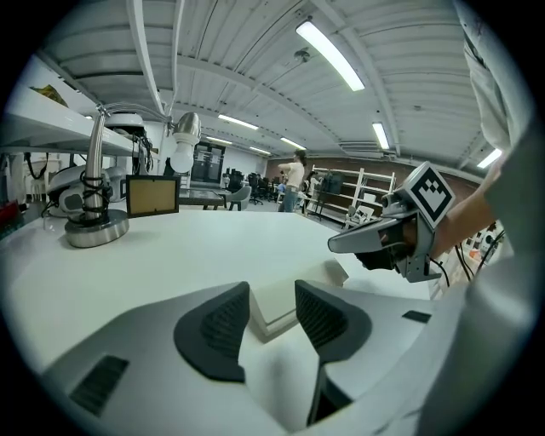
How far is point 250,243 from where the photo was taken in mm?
279

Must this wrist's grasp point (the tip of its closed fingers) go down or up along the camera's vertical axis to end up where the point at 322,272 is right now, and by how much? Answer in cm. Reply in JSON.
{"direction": "down", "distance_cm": 3.3}

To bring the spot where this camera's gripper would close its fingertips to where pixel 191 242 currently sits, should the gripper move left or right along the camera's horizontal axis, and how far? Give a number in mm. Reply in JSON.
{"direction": "left", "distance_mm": 165}

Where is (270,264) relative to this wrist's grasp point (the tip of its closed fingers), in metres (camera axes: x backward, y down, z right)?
(-0.107, 0.031, -0.010)

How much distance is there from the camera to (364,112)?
6.294 ft

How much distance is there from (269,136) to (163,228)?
5165 mm

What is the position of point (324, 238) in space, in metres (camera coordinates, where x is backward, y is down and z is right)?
(-0.391, 0.071, 0.168)

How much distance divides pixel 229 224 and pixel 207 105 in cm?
428.7

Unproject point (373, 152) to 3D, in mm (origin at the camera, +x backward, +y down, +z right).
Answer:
(-3160, -2006, 3196)

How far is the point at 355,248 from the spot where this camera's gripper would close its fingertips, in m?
0.12

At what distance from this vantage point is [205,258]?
192 mm

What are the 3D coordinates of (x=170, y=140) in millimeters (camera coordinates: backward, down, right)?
(-3343, -2633, -3454)

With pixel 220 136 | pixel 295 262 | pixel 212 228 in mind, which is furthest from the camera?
pixel 220 136

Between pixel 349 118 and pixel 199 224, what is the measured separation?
3751 mm

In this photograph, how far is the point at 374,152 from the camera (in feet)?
10.32

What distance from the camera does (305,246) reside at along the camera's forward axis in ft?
1.03

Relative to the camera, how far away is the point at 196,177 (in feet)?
15.86

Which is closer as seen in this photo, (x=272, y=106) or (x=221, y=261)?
(x=221, y=261)

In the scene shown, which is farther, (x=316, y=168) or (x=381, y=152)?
(x=316, y=168)

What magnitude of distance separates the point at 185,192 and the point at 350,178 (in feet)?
15.80

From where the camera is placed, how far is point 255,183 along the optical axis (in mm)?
4406

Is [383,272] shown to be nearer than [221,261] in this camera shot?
No

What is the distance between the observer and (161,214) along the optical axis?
0.31 m

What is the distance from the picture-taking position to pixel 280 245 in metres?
0.29

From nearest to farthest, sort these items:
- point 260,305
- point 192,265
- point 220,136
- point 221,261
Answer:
point 260,305, point 192,265, point 221,261, point 220,136

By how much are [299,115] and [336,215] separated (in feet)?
11.31

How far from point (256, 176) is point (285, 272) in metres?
4.47
